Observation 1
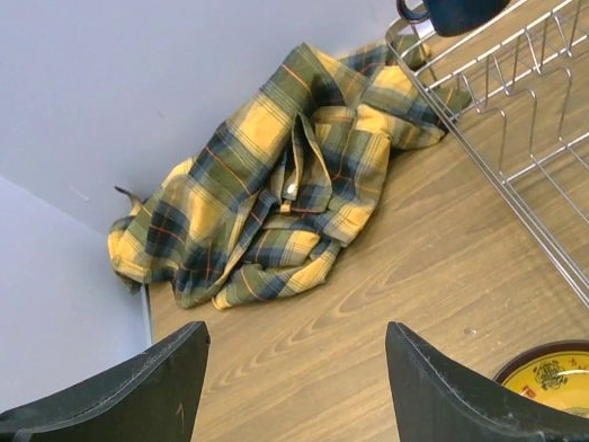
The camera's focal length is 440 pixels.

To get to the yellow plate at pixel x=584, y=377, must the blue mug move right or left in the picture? right
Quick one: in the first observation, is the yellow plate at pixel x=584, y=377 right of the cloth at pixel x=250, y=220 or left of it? right
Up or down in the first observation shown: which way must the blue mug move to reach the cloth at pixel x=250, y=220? down
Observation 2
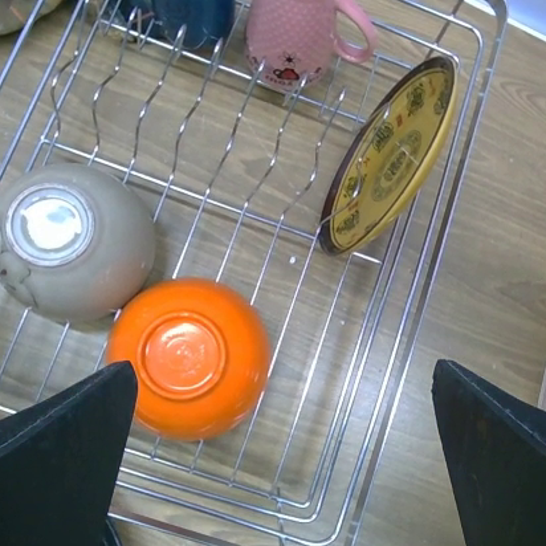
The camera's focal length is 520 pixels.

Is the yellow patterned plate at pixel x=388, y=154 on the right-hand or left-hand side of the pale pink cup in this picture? right
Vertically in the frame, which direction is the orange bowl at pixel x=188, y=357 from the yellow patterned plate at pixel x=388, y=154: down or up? down
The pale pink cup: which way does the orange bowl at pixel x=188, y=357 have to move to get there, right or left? right
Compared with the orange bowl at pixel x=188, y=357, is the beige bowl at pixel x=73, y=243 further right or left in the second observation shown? left
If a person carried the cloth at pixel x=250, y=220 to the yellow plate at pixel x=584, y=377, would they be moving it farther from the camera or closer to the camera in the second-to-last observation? closer
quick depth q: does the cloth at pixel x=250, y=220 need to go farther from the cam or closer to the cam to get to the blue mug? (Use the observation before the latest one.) closer
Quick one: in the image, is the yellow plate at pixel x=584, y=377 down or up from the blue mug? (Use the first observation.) down
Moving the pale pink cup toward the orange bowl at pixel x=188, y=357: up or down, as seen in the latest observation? down
